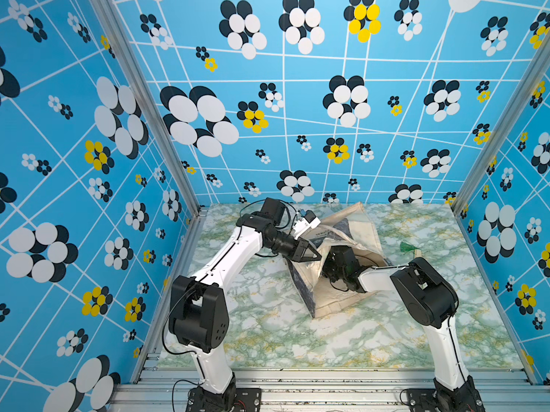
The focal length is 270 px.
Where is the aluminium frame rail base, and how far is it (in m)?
(298, 405), 0.763 m
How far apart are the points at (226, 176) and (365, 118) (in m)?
0.59
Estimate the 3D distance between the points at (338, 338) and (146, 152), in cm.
87.9
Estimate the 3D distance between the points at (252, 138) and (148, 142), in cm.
34.8
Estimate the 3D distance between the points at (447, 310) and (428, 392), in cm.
32.8
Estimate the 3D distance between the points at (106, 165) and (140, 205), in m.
0.17
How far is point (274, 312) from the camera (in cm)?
92.3
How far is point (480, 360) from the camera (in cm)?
82.6
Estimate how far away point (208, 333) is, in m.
0.48
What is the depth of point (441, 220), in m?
1.19
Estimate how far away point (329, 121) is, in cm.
95.8
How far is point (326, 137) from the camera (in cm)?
100.9
